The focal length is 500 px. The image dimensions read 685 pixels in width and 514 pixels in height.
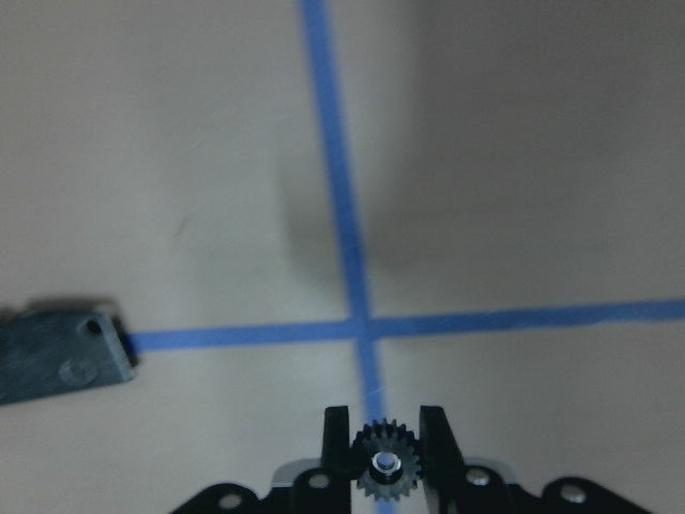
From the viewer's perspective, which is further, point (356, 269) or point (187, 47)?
point (356, 269)

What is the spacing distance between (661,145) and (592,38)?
0.050 meters

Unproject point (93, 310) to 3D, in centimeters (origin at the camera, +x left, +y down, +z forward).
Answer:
(12.0, 2.5, 23.2)

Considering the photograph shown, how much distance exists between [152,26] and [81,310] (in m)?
0.131

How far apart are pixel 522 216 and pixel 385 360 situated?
0.290ft

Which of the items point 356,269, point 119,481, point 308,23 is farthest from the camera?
point 119,481

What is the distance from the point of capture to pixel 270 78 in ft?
0.639

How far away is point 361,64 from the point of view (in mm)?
190

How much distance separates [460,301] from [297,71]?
0.385ft

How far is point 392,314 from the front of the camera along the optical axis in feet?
0.734

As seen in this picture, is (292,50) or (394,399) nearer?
(292,50)

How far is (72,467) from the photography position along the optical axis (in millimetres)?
262

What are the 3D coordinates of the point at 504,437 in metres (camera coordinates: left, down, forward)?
(-0.073, 0.087, 0.239)

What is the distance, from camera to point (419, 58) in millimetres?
186

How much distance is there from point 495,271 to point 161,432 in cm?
18.2

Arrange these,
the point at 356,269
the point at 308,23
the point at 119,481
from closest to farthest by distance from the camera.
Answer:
the point at 308,23, the point at 356,269, the point at 119,481

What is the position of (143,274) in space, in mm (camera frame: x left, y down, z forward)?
(93, 9, 226)

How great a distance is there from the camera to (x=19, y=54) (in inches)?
7.68

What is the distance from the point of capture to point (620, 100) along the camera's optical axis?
0.187m

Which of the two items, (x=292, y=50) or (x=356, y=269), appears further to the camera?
(x=356, y=269)

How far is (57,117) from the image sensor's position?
206 millimetres

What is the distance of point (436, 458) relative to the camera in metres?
0.124

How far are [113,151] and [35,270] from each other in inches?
2.75
